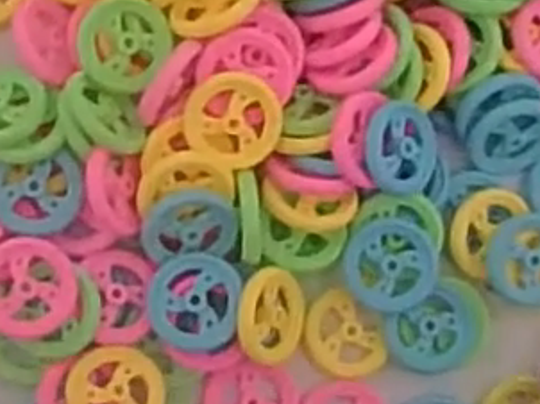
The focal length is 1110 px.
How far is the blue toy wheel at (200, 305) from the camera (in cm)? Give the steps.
Edge pixels: (194, 253), (194, 358)
Actual size ≈ 3.2 cm
Size in the image = 358 - 253 = 105 px
Distance from the camera = focal length × actual size / size in the image = 1110 × 3.2 / 105 = 33.8 cm
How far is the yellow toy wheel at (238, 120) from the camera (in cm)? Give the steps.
Edge pixels: (181, 118), (283, 118)
Actual size ≈ 3.1 cm
Size in the image = 283 - 181 = 102 px
Distance from the camera = focal length × actual size / size in the image = 1110 × 3.1 / 102 = 33.7 cm
